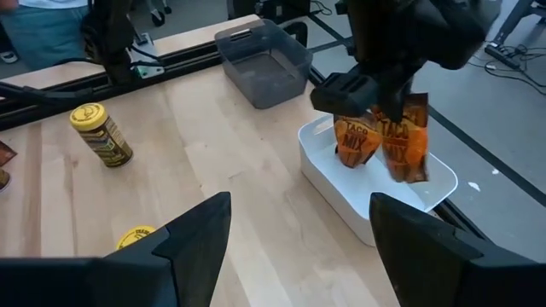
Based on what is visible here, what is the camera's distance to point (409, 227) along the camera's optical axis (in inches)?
3.10

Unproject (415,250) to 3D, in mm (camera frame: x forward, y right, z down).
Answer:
(76, 39, 27)

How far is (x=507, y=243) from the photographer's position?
3.937ft

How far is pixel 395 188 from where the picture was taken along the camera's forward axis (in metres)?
0.431

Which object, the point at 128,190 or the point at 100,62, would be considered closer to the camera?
the point at 128,190

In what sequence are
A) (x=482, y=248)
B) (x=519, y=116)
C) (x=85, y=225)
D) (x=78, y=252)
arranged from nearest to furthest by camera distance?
(x=482, y=248), (x=78, y=252), (x=85, y=225), (x=519, y=116)

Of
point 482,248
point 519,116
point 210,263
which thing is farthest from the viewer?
point 519,116

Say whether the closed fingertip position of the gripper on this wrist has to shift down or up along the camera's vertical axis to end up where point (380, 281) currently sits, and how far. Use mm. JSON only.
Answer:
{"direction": "down", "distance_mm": 146}

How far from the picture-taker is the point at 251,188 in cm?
44.2

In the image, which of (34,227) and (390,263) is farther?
(34,227)

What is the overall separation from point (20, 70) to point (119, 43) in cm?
233.1

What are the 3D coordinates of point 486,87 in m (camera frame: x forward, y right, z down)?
(1.880, 1.465, -0.462)

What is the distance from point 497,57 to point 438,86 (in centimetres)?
62.3

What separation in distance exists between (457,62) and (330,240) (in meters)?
0.268

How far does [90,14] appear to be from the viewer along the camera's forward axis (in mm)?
460

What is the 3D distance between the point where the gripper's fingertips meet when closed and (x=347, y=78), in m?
0.164

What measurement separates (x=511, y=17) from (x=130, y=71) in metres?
2.754

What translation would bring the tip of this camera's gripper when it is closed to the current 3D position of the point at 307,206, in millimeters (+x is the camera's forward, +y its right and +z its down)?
(312, 40, 61)

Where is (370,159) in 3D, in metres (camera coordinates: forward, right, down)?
(0.466, 0.163, 0.009)

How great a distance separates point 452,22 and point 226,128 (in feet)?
1.301

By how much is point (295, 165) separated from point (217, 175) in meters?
0.132

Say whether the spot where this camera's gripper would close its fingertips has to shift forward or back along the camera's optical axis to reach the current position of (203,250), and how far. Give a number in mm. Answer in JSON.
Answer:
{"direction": "back", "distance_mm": 33}

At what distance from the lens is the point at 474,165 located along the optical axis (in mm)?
1471

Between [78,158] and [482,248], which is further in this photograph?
[78,158]

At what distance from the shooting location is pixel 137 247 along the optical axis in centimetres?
6.3

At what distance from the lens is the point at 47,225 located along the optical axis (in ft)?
1.342

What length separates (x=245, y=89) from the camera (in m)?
0.551
